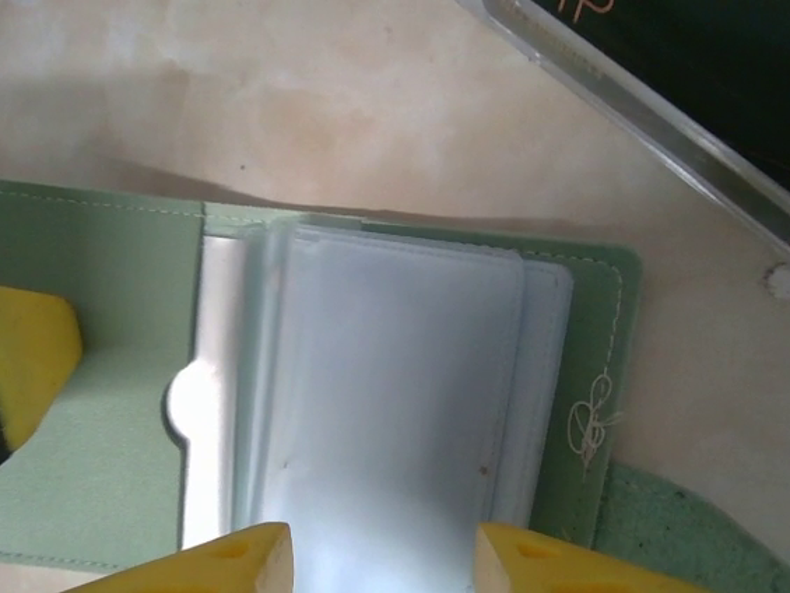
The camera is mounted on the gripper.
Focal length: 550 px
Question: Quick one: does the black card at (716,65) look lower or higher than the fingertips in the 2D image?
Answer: higher

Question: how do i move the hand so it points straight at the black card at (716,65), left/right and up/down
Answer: right by 4.8 cm and up by 7.4 cm

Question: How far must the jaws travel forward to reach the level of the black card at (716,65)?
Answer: 1.9 cm

